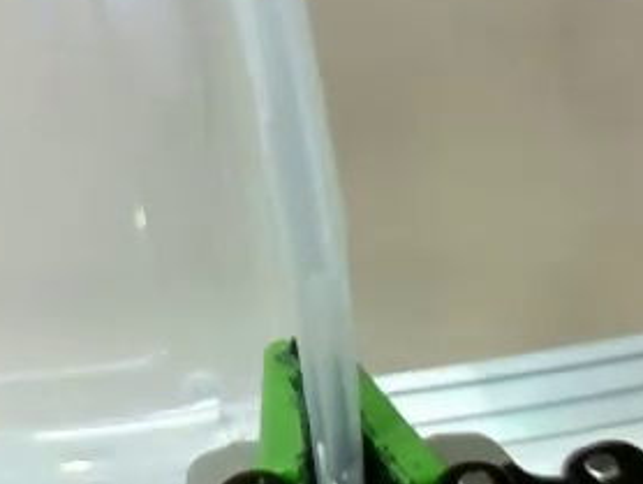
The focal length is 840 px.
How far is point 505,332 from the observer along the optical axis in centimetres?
41.3

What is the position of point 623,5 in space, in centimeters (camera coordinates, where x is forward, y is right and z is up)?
(35.3, 13.7, 10.5)

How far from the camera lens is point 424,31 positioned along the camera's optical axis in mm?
355

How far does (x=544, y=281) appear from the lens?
40.4 cm

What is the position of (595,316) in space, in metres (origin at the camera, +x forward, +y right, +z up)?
(0.412, 0.140, -0.038)

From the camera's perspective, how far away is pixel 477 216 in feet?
1.276

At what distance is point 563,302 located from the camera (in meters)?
0.408

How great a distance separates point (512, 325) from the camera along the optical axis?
0.412 meters

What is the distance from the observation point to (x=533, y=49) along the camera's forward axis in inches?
14.18

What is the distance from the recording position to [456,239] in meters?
0.393

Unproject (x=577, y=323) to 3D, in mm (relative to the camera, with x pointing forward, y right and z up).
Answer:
(413, 130, -42)

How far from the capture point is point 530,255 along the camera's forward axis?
398 millimetres
